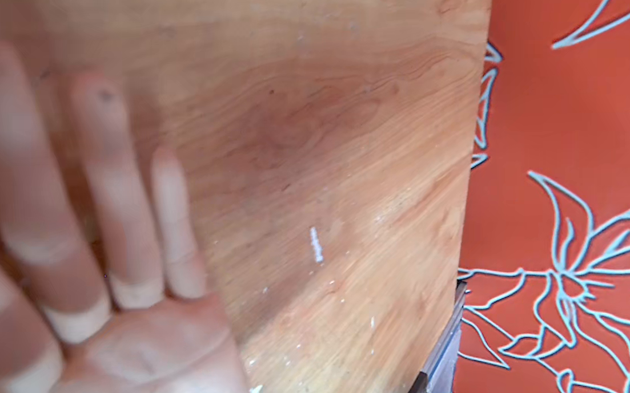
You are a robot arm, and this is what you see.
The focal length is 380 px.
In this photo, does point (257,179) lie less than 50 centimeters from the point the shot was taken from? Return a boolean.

True

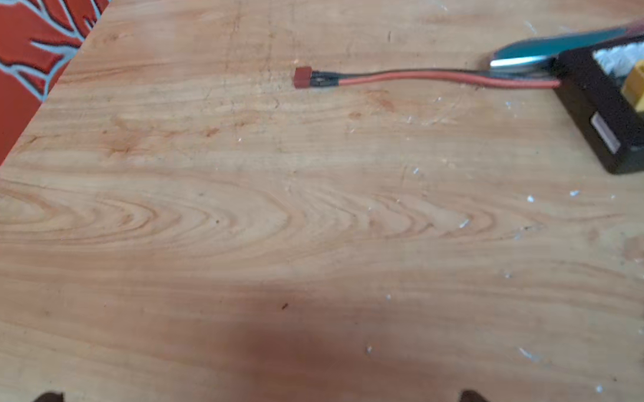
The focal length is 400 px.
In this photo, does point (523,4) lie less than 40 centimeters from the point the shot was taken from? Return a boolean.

True

